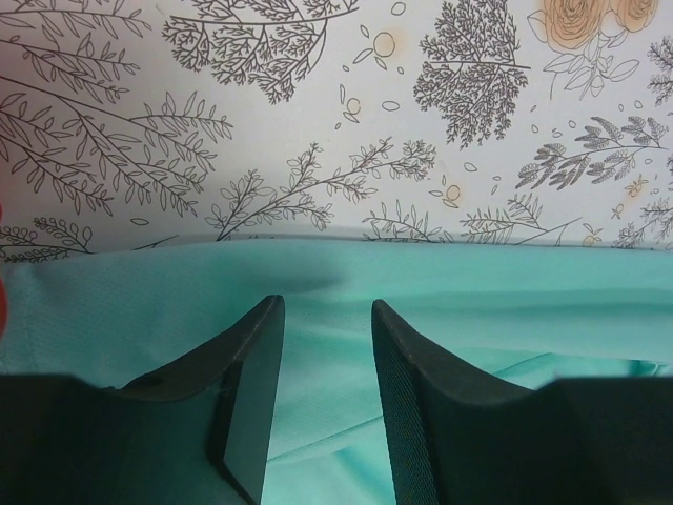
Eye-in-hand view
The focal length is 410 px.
how much left or right till im lined up with the cloth at pixel [533, 315] right by 120 millimetres
Suppose you drive the end effector forward by 25 millimetres. Would you still come up short of the cloth at pixel [533, 315]? yes
